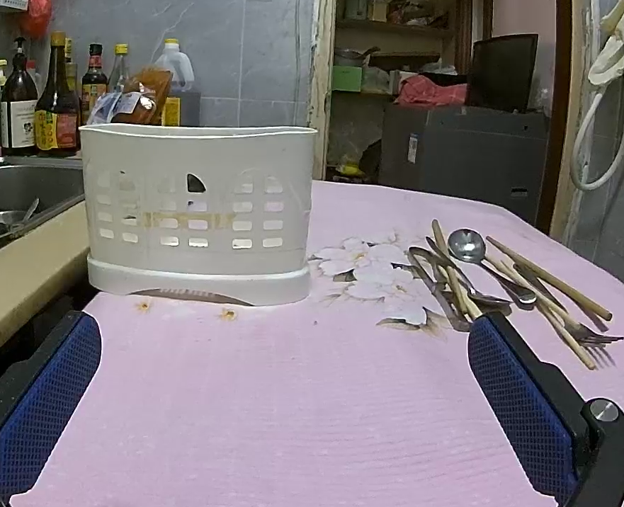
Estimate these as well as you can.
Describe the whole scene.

A white slotted plastic holder stands on a table with a pink floral cover, with a loose pile of spoons, forks and chopsticks to its right. On the left is a counter with a metal sink and several bottles against a grey tiled wall. Through a doorway behind, there are cluttered shelves and a dark grey cabinet with a black screen on top.

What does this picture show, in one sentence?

A gripper's two blue-padded fingers reach over a pink floral table holding a white slotted container and a scattered pile of cutlery in a kitchen.

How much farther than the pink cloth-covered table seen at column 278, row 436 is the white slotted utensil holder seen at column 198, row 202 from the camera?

by 10.0 centimeters

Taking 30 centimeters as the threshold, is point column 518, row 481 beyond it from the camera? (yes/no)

No.

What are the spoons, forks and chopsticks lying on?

The pink tablecloth.

